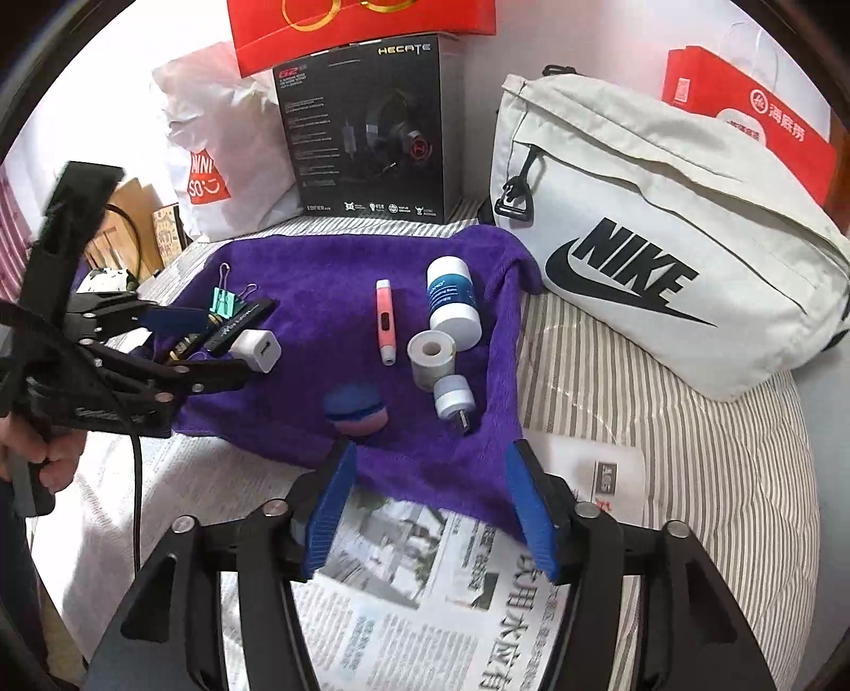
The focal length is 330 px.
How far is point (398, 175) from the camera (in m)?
0.337
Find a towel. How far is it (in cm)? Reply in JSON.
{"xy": [323, 322], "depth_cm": 26.9}
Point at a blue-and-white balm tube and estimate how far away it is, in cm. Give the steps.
Position in the image: (456, 318)
Edges: (429, 308), (475, 299)
Apparent size = √((475 - 429)² + (308 - 299)²) = 47 px
Physical size ≈ 3.3 cm
Distance from the camera = focal length × physical size / apparent size = 330 × 3.3 / 47 = 23.2 cm
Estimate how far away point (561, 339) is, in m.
0.251
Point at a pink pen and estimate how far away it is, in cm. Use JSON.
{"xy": [382, 288], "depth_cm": 26.8}
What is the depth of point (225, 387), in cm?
15.5
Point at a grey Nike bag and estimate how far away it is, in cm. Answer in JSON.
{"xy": [651, 214], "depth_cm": 17.5}
